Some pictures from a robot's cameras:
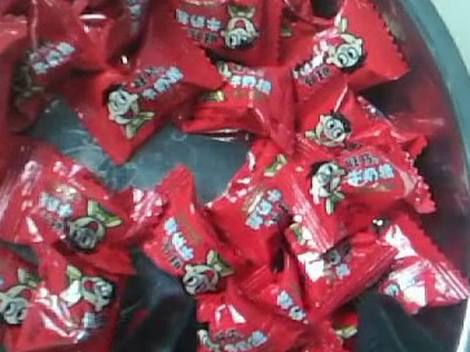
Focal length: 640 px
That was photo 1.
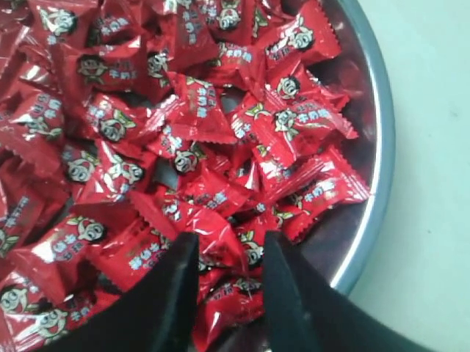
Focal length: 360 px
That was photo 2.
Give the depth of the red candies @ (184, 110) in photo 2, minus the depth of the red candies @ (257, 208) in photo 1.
-3.8 cm
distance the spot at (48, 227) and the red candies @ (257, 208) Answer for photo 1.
around 6.0 cm
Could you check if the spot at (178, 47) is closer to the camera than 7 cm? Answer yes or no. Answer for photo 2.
no
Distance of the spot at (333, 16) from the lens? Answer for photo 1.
around 20.4 cm
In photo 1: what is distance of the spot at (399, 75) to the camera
around 19.4 cm
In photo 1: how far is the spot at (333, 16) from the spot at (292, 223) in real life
around 6.9 cm
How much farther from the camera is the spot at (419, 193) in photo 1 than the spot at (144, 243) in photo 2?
2.7 cm
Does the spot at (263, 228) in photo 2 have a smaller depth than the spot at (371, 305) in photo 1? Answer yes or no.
no
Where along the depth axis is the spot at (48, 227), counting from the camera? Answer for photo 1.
around 18.4 cm
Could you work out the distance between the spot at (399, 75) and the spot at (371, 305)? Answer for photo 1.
around 10.4 cm
